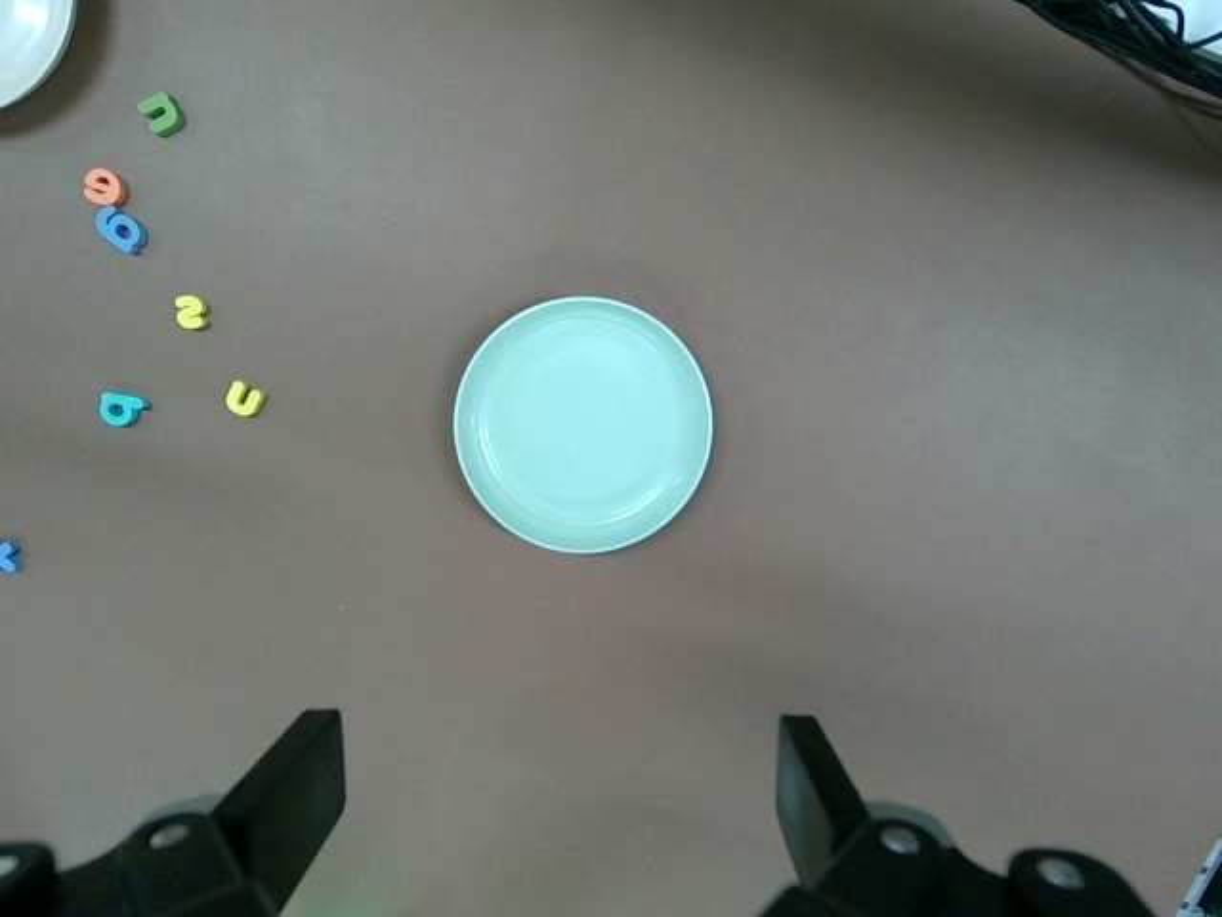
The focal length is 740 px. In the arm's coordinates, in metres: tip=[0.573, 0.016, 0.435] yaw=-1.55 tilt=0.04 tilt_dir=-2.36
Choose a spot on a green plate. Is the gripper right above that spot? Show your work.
Green plate: pixel (583, 426)
Going straight down, the gripper lands at: (581, 457)
Offset right in the image ≈ 0.002 m
Offset up in the image ≈ 0.025 m
Image right, in the arm's axes = (cos(yaw), sin(yaw)) = (cos(-1.55), sin(-1.55)) = (0.021, -1.000)
Image up, in the arm's axes = (-sin(yaw), cos(yaw)) = (1.000, 0.021)
Move = offset right × image right + offset up × image up = 0.002 × (0.021, -1.000) + 0.025 × (1.000, 0.021) = (0.025, -0.001) m
New position = tip + move = (0.573, 0.016) + (0.025, -0.001) = (0.598, 0.015) m
Length of the move = √(0.025² + (-0.001)²) = 0.025 m
Lined up (within 0.02 m)? 0.025 ≥ 0.02, so no
